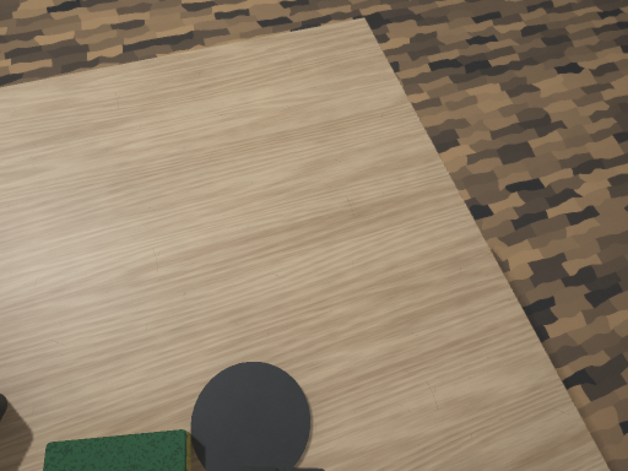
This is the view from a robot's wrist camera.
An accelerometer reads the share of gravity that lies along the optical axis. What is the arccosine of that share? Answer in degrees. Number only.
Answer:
26
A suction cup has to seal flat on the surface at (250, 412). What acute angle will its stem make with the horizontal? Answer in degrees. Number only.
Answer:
90
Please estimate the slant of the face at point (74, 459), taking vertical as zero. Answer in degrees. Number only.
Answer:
90
